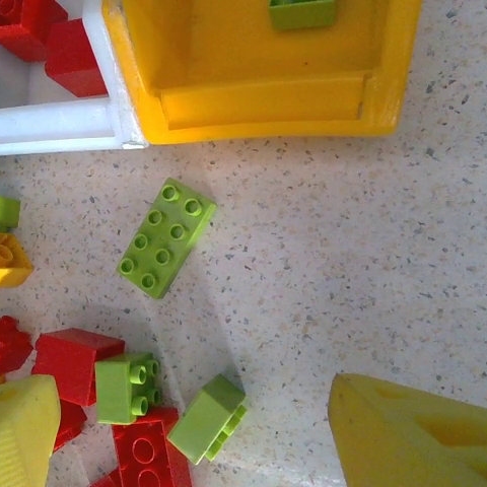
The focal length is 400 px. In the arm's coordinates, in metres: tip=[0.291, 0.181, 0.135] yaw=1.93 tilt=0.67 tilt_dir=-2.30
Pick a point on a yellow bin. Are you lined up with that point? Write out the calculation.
Yellow bin: at (257, 107)
Going straight down, the gripper lands at: (274, 339)
Offset right in the image ≈ 0.003 m
Offset up in the image ≈ 0.108 m
Image right, in the arm's axes = (cos(yaw), sin(yaw)) = (cos(1.93), sin(1.93)) = (-0.352, 0.936)
Image up, in the arm's axes = (-sin(yaw), cos(yaw)) = (-0.936, -0.352)
Move = offset right × image right + offset up × image up = 0.003 × (-0.352, 0.936) + 0.108 × (-0.936, -0.352) = (-0.102, -0.035) m
Goal = tip + move = (0.291, 0.181) + (-0.102, -0.035) = (0.189, 0.146) m
Length of the move = √((-0.102)² + (-0.035)²) = 0.108 m
Lined up (within 0.02 m)? 0.108 ≥ 0.02, so no
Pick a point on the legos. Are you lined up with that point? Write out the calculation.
Legos: at (165, 236)
Going straight down, the gripper lands at: (274, 339)
Offset right in the image ≈ -0.056 m
Offset up in the image ≈ 0.056 m
Image right, in the arm's axes = (cos(yaw), sin(yaw)) = (cos(1.93), sin(1.93)) = (-0.352, 0.936)
Image up, in the arm's axes = (-sin(yaw), cos(yaw)) = (-0.936, -0.352)
Move = offset right × image right + offset up × image up = -0.056 × (-0.352, 0.936) + 0.056 × (-0.936, -0.352) = (-0.033, -0.072) m
Goal = tip + move = (0.291, 0.181) + (-0.033, -0.072) = (0.258, 0.109) m
Length of the move = √((-0.033)² + (-0.072)²) = 0.079 m
Lined up (within 0.02 m)? 0.079 ≥ 0.02, so no
